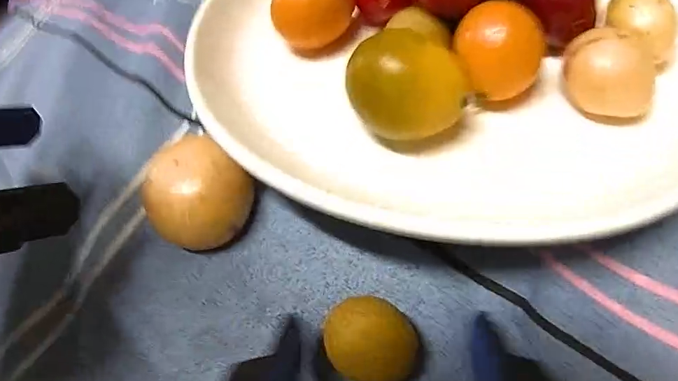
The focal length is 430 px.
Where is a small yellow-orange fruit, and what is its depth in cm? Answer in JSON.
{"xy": [370, 340], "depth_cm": 11.1}
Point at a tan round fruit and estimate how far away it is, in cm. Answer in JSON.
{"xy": [196, 192], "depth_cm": 13.5}
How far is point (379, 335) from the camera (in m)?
0.112
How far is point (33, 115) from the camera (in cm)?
13.7
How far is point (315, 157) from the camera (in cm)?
15.5
